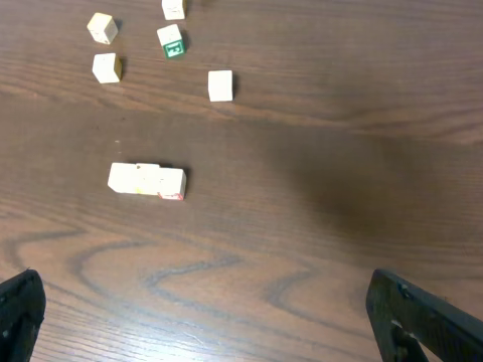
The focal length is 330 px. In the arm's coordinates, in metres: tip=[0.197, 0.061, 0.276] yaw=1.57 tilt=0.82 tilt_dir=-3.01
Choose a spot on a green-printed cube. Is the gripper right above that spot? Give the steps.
Green-printed cube: at (170, 39)
Going straight down, the gripper lands at: (238, 307)
Gap right in the picture ≈ -0.079 m
Gap up in the picture ≈ 0.351 m
Picture right, in the arm's axes = (cos(yaw), sin(yaw)) = (cos(1.57), sin(1.57)) = (0.001, 1.000)
Picture up, in the arm's axes = (-sin(yaw), cos(yaw)) = (-1.000, 0.001)
Move = gap right × picture right + gap up × picture up = -0.079 × (0.001, 1.000) + 0.351 × (-1.000, 0.001) = (-0.351, -0.079) m
New position = tip + move = (0.197, 0.061) + (-0.351, -0.079) = (-0.154, -0.018) m
Length of the move = √((-0.351)² + (-0.079)²) = 0.360 m
Lined up (within 0.02 m)? 0.360 ≥ 0.02, so no
